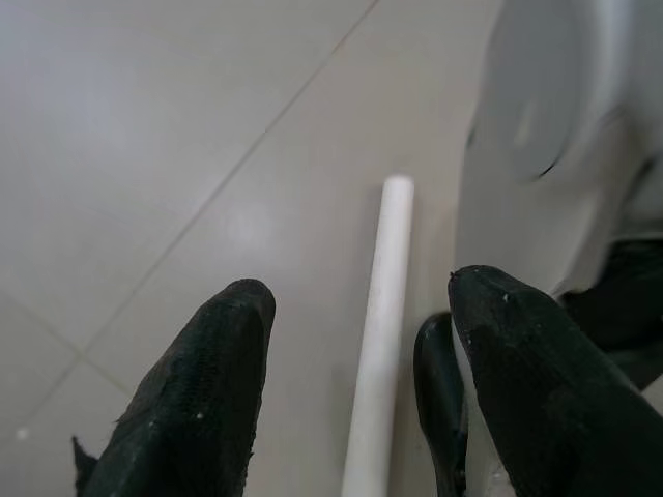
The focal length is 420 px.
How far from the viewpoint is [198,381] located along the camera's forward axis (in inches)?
2.47

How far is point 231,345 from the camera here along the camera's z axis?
0.07 m

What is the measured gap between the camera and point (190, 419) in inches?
2.29

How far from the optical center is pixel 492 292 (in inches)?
3.16

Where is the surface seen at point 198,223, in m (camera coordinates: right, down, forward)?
(-0.167, -0.031, 0.514)

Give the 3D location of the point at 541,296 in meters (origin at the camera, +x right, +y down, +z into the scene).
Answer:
(0.037, 0.009, 0.074)

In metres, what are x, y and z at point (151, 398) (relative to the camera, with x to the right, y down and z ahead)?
(-0.027, 0.022, 0.061)

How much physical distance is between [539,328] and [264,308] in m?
0.05

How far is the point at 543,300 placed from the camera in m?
0.07

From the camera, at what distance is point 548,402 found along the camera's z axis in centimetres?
6.0

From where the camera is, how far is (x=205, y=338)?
2.77 inches

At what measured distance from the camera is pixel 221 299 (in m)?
0.08

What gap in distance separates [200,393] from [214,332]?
0.01 metres

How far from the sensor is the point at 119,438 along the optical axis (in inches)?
2.21

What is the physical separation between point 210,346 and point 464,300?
0.171ft
